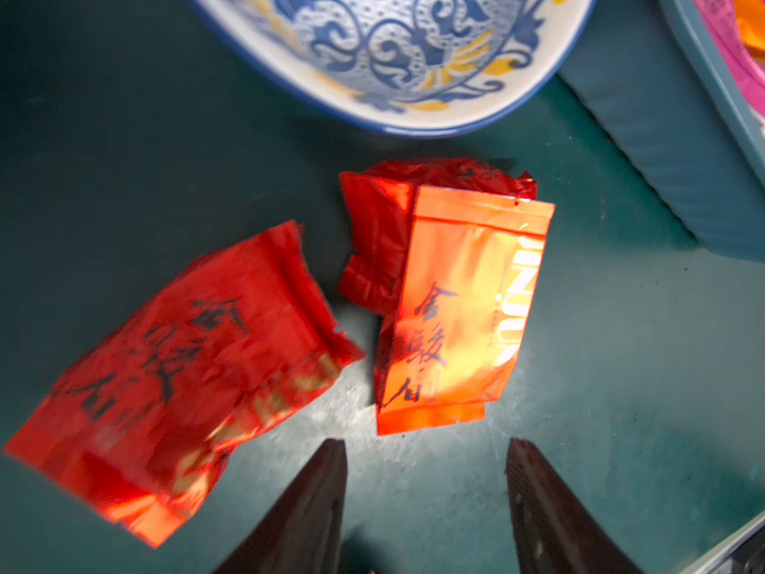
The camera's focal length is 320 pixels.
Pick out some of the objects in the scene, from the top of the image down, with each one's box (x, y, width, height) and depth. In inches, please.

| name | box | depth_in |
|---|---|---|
| blue and white bowl | [193, 0, 401, 137] | 4.5 |
| red tea packet | [339, 158, 198, 158] | 4.1 |
| orange tea packet | [374, 186, 181, 249] | 4.9 |
| red tea packet | [4, 221, 359, 326] | 3.6 |

